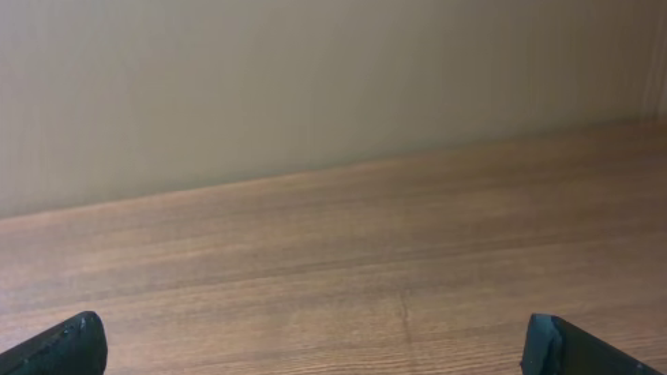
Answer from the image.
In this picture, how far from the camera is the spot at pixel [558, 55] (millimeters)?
604 mm.

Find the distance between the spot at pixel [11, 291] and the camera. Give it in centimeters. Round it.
46 cm.

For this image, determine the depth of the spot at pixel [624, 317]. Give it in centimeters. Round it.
33 cm.

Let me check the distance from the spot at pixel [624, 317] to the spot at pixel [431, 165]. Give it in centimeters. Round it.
31 cm.

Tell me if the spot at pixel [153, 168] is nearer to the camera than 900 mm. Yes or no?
Yes.

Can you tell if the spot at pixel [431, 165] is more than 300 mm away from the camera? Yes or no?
Yes.

